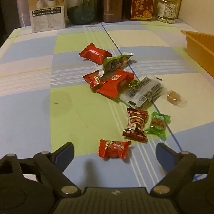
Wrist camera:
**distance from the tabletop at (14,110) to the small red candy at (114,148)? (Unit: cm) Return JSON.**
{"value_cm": 19.0}

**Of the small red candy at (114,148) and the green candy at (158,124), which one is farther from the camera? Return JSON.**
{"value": "green candy"}

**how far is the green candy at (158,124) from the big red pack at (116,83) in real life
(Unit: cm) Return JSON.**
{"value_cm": 10.0}

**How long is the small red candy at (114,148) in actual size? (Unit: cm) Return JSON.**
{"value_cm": 3.7}

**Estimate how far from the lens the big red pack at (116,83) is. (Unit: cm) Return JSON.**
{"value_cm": 26.7}

